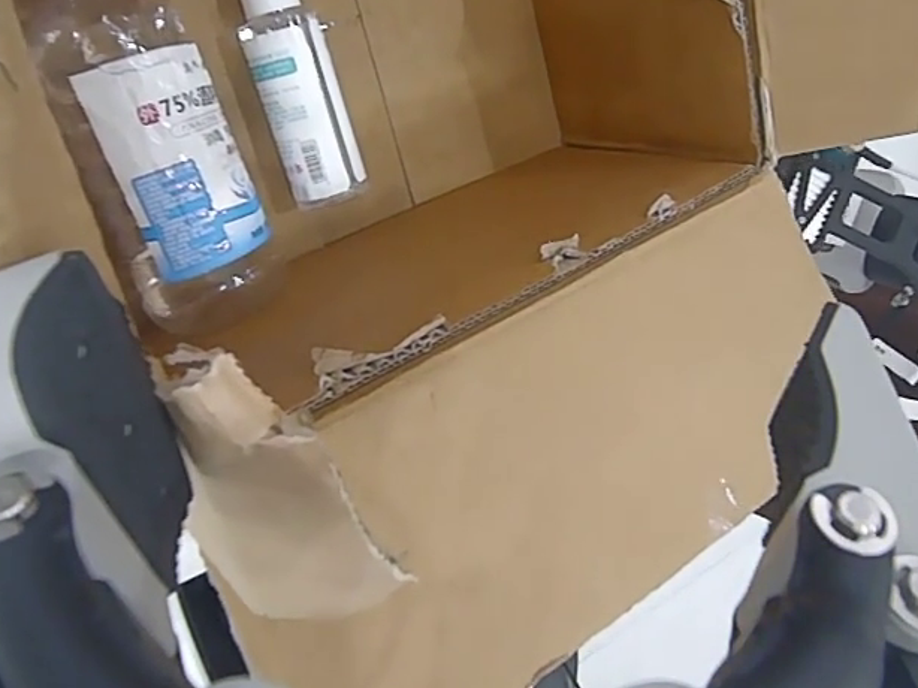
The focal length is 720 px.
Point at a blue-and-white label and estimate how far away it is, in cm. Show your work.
Position in the image: (154, 112)
Edges: (130, 57), (222, 267)
Span in the image = √((222 - 130)² + (267 - 57)²) = 229 px
Real span ≈ 9.0 cm
Distance from the camera = focal length · real span / span in the image = 720 · 9.0 / 229 = 28.3 cm
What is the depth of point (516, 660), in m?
0.24
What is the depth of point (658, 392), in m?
0.29
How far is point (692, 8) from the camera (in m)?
0.34
